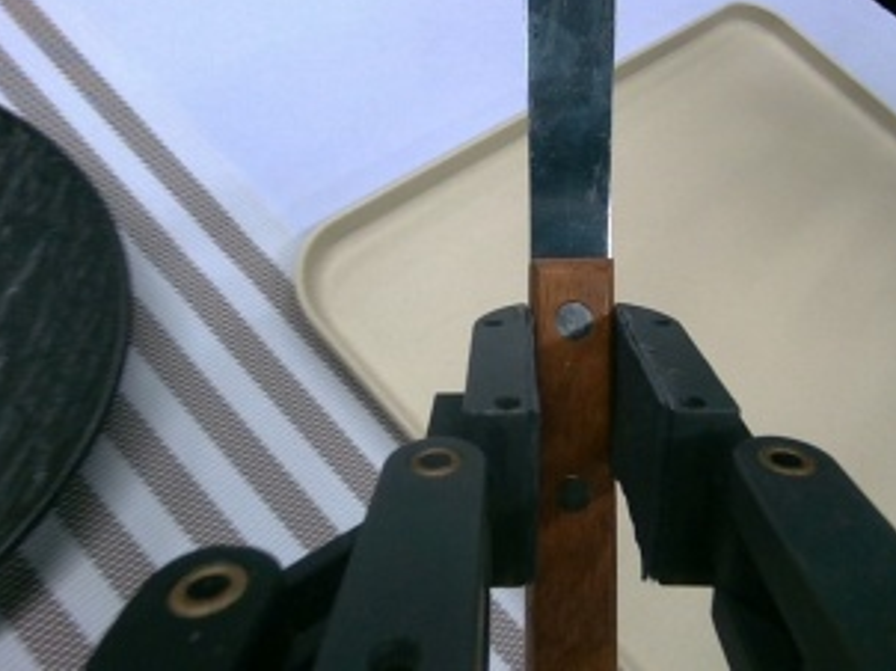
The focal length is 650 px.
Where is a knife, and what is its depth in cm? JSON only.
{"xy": [582, 622], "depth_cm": 9.3}
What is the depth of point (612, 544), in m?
0.094
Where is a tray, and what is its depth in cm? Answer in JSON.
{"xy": [852, 277], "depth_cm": 34.4}
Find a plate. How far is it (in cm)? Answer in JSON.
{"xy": [10, 292], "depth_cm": 21.1}
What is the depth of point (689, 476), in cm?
7.5
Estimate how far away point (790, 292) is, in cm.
32.6
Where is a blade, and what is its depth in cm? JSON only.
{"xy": [559, 117], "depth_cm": 9.4}
